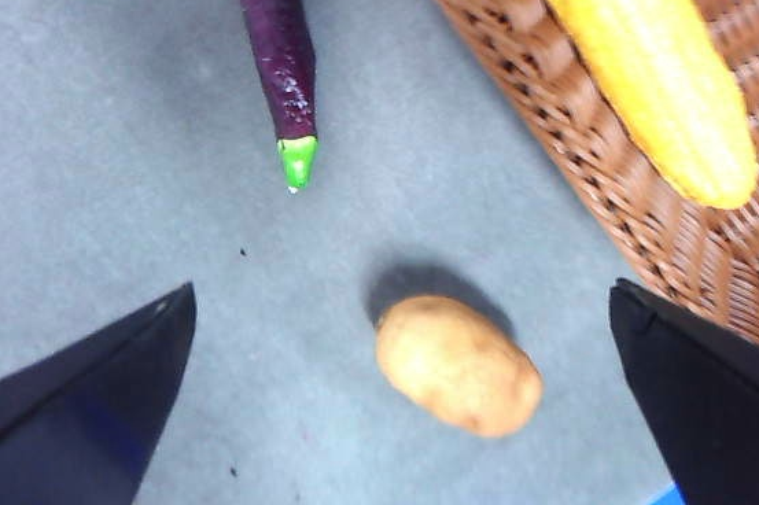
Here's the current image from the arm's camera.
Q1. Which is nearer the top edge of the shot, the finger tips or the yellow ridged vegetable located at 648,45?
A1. The yellow ridged vegetable located at 648,45 is closer to the top edge than the finger tips.

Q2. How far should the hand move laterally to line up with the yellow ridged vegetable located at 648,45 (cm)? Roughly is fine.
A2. The TCP must translate sideways to align with the yellow ridged vegetable located at 648,45, by 10 cm right.

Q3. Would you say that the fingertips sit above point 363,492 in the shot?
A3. Yes.

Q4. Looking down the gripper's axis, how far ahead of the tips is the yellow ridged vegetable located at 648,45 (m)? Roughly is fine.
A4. For the fingertips to be even with the yellow ridged vegetable located at 648,45, the arm must advance 0.15 m.

